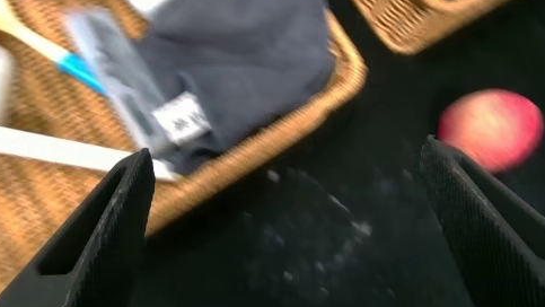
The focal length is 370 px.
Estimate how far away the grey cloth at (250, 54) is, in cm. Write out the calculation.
Actual span ~ 13.2 cm
Edge pixels: (153, 76), (328, 38)
Span in pixels = sqrt((328 - 153)**2 + (76 - 38)**2) = 179 px
Depth = focal length * actual span / span in pixels = 370 * 13.2 / 179 = 27.3 cm
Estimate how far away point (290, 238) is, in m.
0.29
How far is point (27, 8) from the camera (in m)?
0.28
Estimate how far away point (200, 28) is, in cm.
26.0
